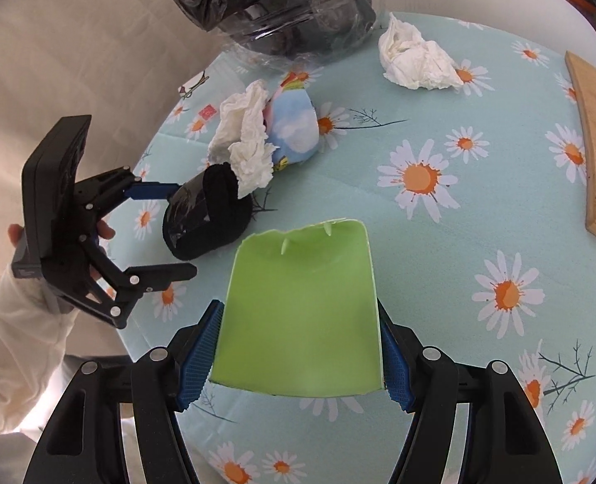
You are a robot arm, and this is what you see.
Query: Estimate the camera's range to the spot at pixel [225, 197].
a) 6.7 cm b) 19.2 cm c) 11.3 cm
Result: b
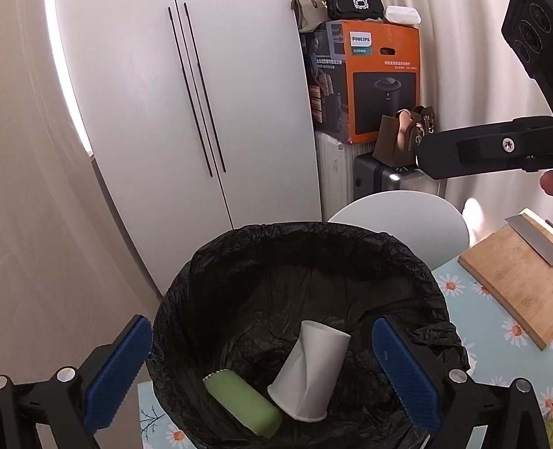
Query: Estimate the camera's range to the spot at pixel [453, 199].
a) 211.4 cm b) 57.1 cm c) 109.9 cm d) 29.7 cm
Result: c
